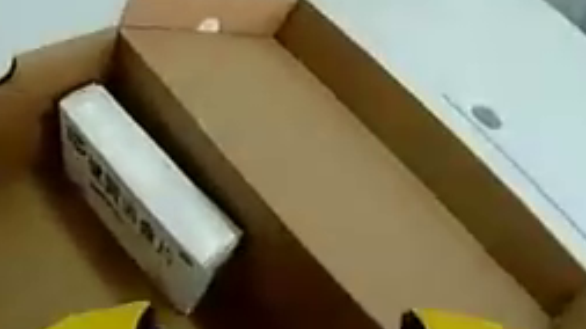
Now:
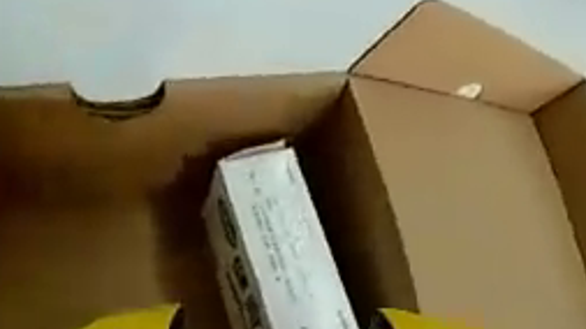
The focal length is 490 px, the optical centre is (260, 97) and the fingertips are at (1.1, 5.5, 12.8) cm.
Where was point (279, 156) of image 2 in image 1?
[96, 91]
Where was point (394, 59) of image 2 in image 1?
[145, 11]
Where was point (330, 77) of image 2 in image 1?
[108, 31]
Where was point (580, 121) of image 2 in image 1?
[314, 30]
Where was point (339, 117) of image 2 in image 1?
[123, 57]
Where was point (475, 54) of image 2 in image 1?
out of view
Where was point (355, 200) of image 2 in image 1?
[162, 114]
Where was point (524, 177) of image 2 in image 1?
[291, 81]
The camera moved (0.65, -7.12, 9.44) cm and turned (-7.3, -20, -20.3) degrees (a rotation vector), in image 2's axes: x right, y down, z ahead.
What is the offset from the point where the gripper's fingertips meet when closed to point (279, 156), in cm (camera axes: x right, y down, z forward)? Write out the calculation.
Match in image 1: (96, 91)
Lens distortion: small
Without the rotation = (96, 91) rotated by (7.3, 20, 20.3) degrees = (291, 5)
Disparity in y = 5 - 156 = -151 px
Pixels from centre = 5 - 97 = -92 px
Depth = (focal length * move down - pixels from centre * move ahead) / disparity = (490 * (-7.12) - (-92) * 9.44) / (-151) = (-3488.8 - (-868.48)) / (-151) = -2620.32 / (-151) = 17.4 cm
Right of the camera = (x - centre x) * depth / focal length = (279 - 260) * 17.4 / 490 = 0.7 cm
Down from the camera = (y - centre y) * depth / focal length = (156 - 97) * 17.4 / 490 = 2.1 cm
From the fingertips = (right, down, depth) - fingertips = (0.7, 2.1, 17.4) - (1.1, 5.5, 12.8) = (-0.4, -3.4, 4.6) cm
Between the fingers? no
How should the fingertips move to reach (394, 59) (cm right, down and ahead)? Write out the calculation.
Match in image 1: (145, 11)
Lens distortion: small
Without the rotation = (145, 11) rotated by (7.3, 20, 20.3) degrees = (363, -59)
Disparity in y = -59 - 59 = -118 px
Pixels from centre = -59 - 97 = -156 px
Depth = (focal length * move down - pixels from centre * move ahead) / disparity = (490 * (-7.12) - (-156) * 9.44) / (-118) = (-3488.8 - (-1472.64)) / (-118) = -2016.16 / (-118) = 17.1 cm
Right of the camera = (x - centre x) * depth / focal length = (394 - 260) * 17.1 / 490 = 4.7 cm
Down from the camera = (y - centre y) * depth / focal length = (59 - 97) * 17.1 / 490 = -1.3 cm
From the fingertips = (right, down, depth) - fingertips = (4.7, -1.3, 17.1) - (1.1, 5.5, 12.8) = (3.6, -6.8, 4.3) cm
Between the fingers? no
